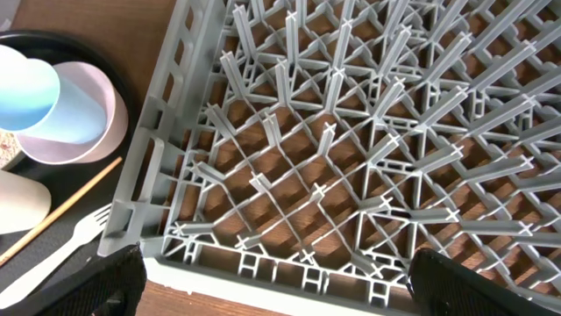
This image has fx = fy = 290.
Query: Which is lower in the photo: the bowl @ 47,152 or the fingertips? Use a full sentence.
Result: The fingertips are lower in the photo.
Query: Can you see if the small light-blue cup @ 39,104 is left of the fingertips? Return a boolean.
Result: True
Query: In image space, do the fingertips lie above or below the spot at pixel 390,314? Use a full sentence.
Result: In the photo, the fingertips are above the spot at pixel 390,314.
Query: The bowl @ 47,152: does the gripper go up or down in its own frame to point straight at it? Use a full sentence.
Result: In the gripper's frame, pointing straight at the bowl @ 47,152 requires the gripper to move down.
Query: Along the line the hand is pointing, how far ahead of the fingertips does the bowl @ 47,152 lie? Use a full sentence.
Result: Projected onto the approach axis, the distance from the fingertips to the bowl @ 47,152 comes to 22.6 centimeters.
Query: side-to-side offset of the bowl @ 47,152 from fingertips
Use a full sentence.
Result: The side-to-side move that centers the gripper on the bowl @ 47,152 is 26.9 centimeters to the left.
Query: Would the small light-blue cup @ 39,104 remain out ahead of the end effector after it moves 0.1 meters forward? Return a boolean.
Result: True
